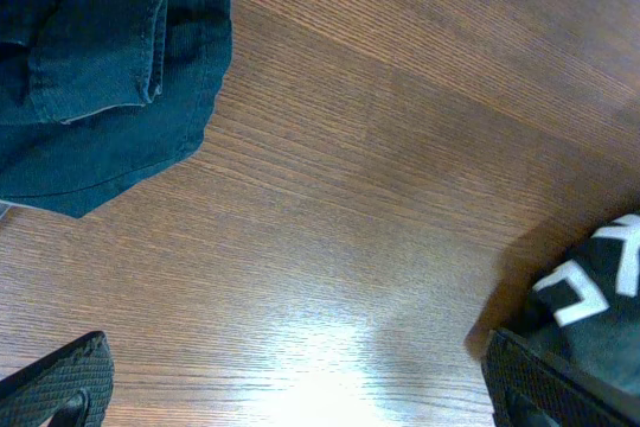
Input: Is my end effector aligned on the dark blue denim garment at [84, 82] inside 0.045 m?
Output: no
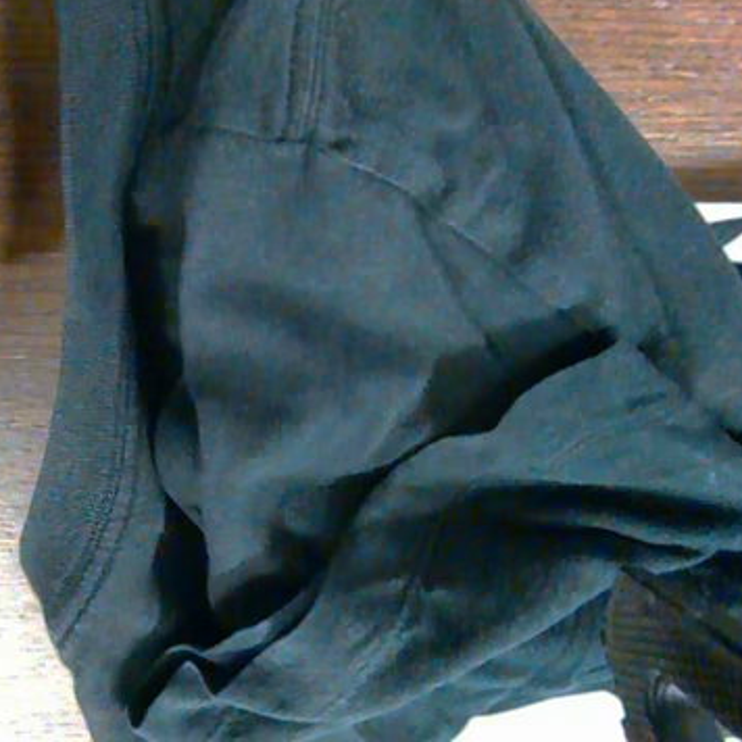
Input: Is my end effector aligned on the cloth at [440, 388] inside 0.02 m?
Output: no
